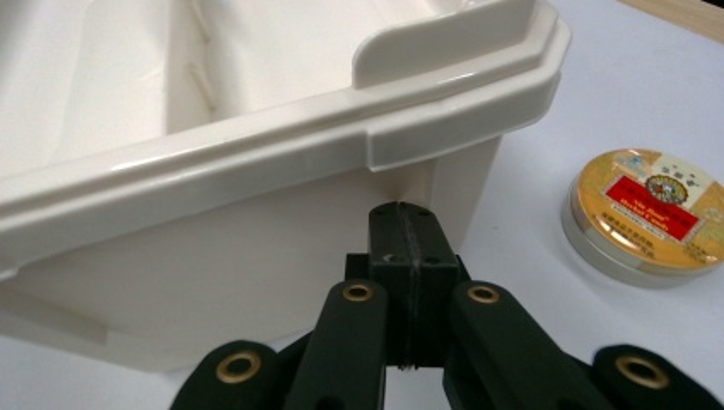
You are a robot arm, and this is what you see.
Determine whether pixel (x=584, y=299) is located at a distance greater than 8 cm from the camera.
yes

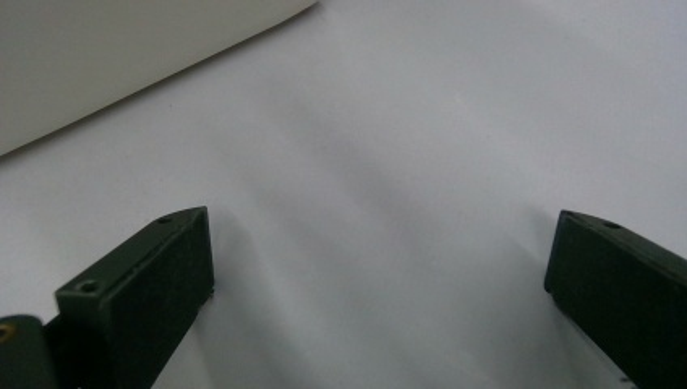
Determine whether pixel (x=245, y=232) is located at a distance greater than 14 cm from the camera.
no

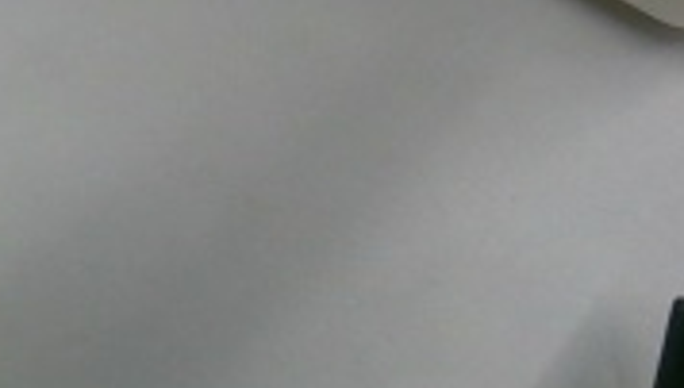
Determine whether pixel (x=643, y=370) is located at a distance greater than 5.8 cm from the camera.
yes

